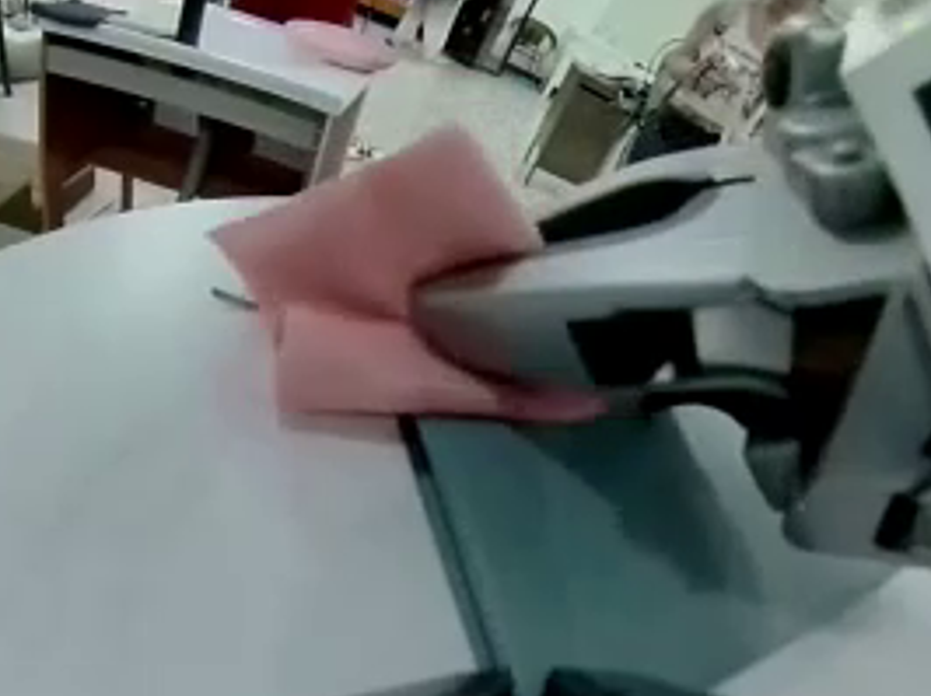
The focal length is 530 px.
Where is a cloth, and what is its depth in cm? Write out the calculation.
Pixel: (376, 271)
Opposite edges: (346, 175), (444, 414)
Size in the image = sqrt((444 - 346)^2 + (414 - 175)^2) = 258 px
Real size: about 7.4 cm
Depth = focal length * real size / size in the image = 530 * 7.4 / 258 = 15.2 cm
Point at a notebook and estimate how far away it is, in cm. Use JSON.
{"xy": [600, 536], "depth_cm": 14.3}
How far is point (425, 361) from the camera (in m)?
0.152
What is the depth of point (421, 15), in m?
4.360
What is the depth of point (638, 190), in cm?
14.5
